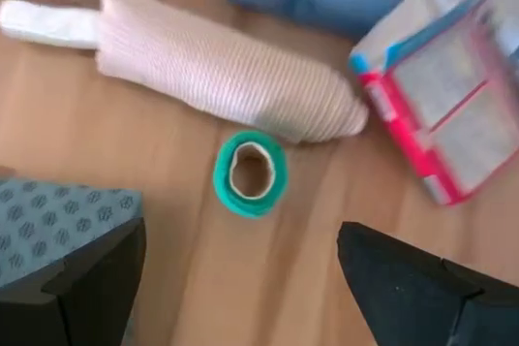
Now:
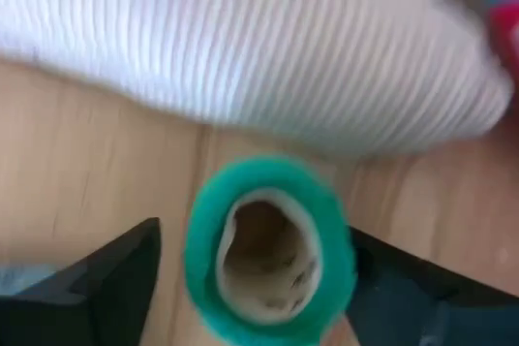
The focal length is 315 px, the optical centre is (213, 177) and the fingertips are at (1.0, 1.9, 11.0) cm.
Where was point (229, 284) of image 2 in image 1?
[234, 183]
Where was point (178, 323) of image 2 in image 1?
[202, 217]
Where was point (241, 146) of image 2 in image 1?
[241, 129]
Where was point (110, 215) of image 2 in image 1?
[166, 169]
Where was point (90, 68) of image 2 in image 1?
[170, 87]
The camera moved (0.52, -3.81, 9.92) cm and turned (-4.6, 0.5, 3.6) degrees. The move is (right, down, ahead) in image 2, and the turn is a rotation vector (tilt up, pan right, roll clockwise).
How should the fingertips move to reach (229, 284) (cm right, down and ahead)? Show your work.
Match in image 1: (234, 183)
Lens distortion: small
Corrected for the turn = (234, 183) rotated by (4.6, -0.5, -3.6) degrees = (231, 156)
Parallax in y = 156 − 284 = -128 px
Pixels from centre = 156 − 177 = -21 px
Depth = (focal length × move down − pixels from centre × move ahead) / parallax = (315 × (-3.81) − (-21) × 9.92) / (-128) = (-1200.15 − (-208.32)) / (-128) = -991.83 / (-128) = 7.7 cm
Right of the camera = (x − centre x) × depth / focal length = (229 − 213) × 7.7 / 315 = 0.4 cm
Down from the camera = (y − centre y) × depth / focal length = (284 − 177) × 7.7 / 315 = 2.6 cm
Offset = (right, down, depth) − fingertips = (0.4, 2.6, 7.7) − (1.0, 1.9, 11.0) = (-0.6, 0.7, -3.3) cm
Would the fingertips close on that exact spot? maybe
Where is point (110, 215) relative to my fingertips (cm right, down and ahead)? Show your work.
Match in image 1: (166, 169)
Lens distortion: small
Corrected for the turn = (166, 169) rotated by (4.6, -0.5, -3.6) degrees = (162, 147)
Parallax in y = 147 − 215 = -68 px
Pixels from centre = 147 − 177 = -30 px
Depth = (focal length × move down − pixels from centre × move ahead) / parallax = (315 × (-3.81) − (-30) × 9.92) / (-68) = (-1200.15 − (-297.6)) / (-68) = -902.55 / (-68) = 13.3 cm
Right of the camera = (x − centre x) × depth / focal length = (110 − 213) × 13.3 / 315 = -4.3 cm
Down from the camera = (y − centre y) × depth / focal length = (215 − 177) × 13.3 / 315 = 1.6 cm
Offset = (right, down, depth) − fingertips = (-4.3, 1.6, 13.3) − (1.0, 1.9, 11.0) = (-5.3, -0.3, 2.3) cm
Would the fingertips close on that exact spot? no
